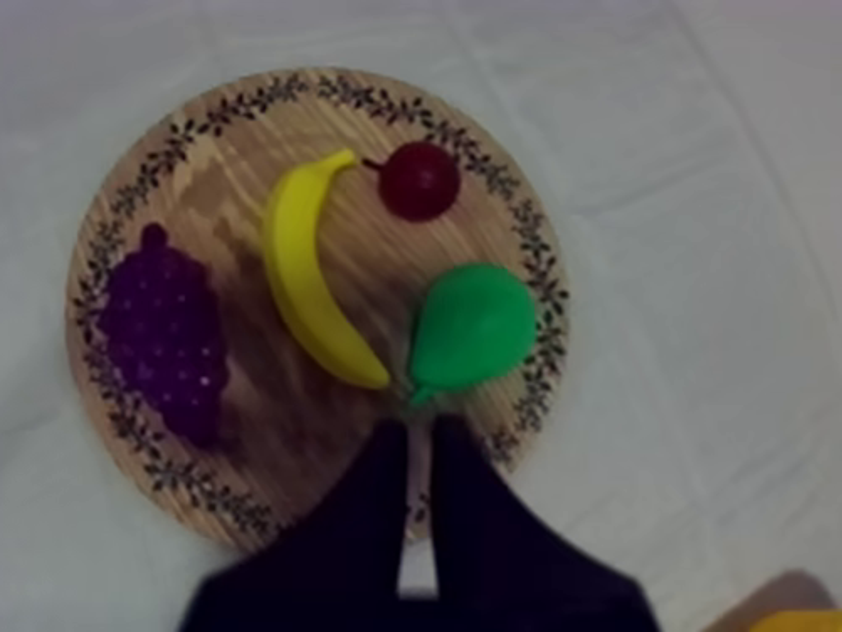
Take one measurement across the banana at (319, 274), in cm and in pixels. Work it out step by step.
Physical size ~ 12.5 cm
Opposite edges: (303, 163), (335, 375)
Apparent size = sqrt((335 - 303)**2 + (375 - 163)**2) = 214 px
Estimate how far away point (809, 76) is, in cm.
52.0
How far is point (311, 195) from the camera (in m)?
0.363
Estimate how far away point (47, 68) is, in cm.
36.3
